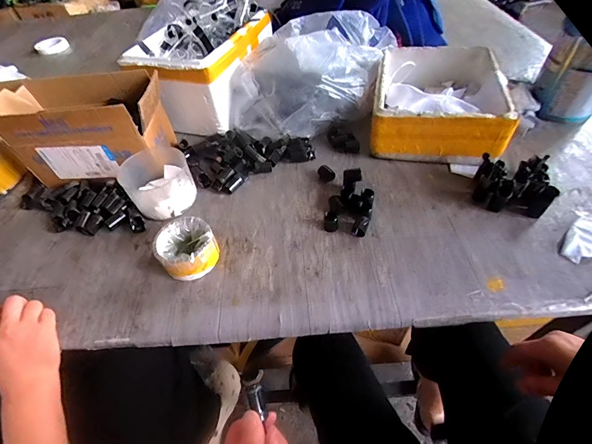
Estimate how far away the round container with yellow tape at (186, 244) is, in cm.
48.6
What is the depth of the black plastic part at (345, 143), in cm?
65.0
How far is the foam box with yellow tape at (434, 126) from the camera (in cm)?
64.8
